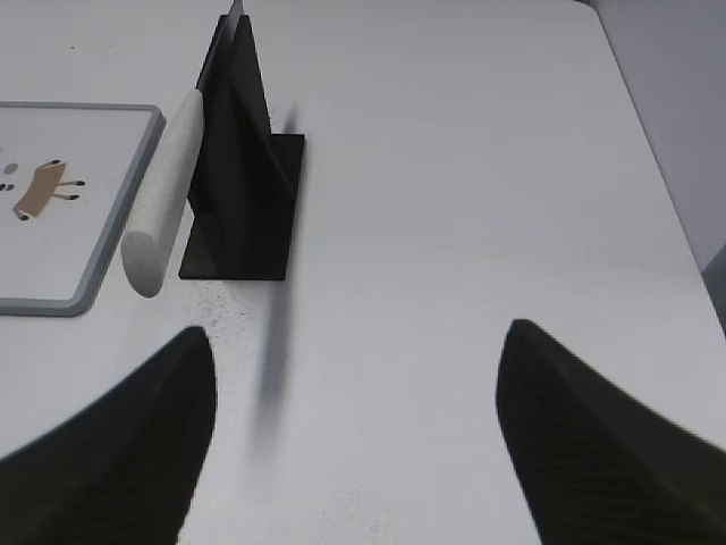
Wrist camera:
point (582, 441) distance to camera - 82 mm.
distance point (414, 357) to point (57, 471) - 311 mm.
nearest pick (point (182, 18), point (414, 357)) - Point (414, 357).
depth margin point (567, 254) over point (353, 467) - 89 mm.
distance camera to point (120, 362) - 370 mm.
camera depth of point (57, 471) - 69 mm.
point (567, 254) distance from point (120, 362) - 324 mm.
